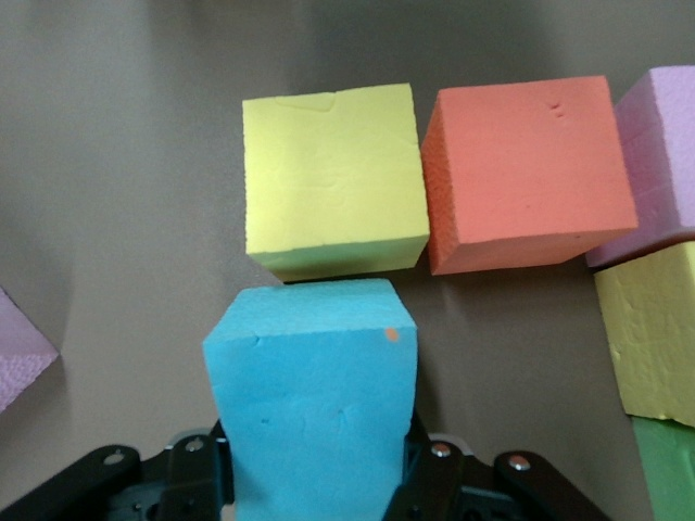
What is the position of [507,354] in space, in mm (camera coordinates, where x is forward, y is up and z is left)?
(191, -41, -71)

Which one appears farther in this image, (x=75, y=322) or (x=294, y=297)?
(x=75, y=322)

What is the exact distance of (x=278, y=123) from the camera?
152 millimetres

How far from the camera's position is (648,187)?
0.150 meters

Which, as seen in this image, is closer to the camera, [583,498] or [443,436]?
[583,498]

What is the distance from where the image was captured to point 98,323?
20.1 cm

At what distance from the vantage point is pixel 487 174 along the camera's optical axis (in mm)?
146

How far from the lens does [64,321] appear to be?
0.202 meters

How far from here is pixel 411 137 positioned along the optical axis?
0.149 m

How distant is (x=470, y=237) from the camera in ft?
0.466

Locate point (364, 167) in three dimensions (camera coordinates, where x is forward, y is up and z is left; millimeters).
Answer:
(147, 34, -5)

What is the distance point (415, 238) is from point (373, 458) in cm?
7.1

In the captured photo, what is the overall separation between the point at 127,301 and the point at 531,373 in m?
0.192

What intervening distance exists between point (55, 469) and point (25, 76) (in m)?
0.205

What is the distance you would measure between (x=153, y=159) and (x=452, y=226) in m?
0.159

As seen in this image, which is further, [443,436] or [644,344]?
[644,344]

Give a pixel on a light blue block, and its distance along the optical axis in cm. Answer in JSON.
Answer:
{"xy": [310, 403], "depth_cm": 11.6}

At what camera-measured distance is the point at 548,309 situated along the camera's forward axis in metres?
0.194
